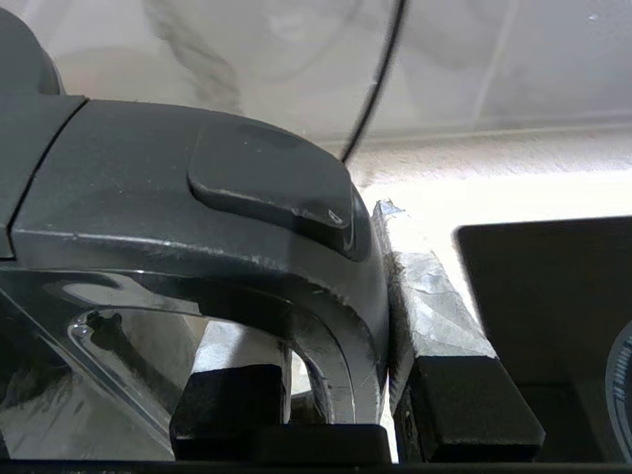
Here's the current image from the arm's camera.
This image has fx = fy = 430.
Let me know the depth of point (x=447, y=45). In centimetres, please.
31.8 cm
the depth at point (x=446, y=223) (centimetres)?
38.5 cm
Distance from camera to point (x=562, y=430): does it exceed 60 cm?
no
